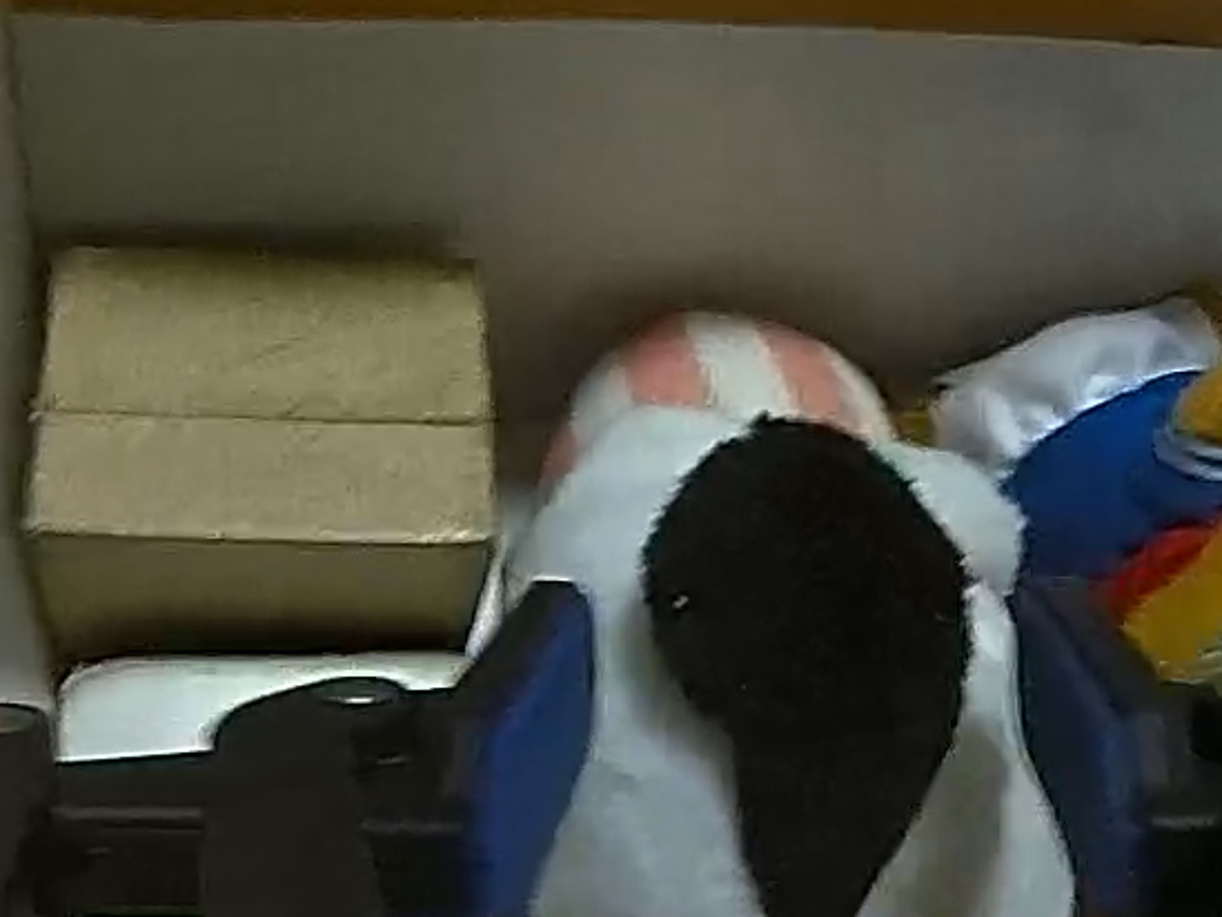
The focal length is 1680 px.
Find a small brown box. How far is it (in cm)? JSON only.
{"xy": [265, 441], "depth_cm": 19.5}
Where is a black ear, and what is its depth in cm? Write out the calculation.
Pixel: (797, 582)
Opposite edges: (714, 724), (968, 620)
Apparent span = sqrt((968 - 714)**2 + (724 - 620)**2) = 274 px
True span ~ 2.4 cm
Depth = focal length * true span / apparent span = 1680 * 2.4 / 274 = 14.7 cm
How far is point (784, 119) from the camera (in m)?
0.217
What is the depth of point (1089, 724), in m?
0.115
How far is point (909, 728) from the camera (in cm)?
14.1
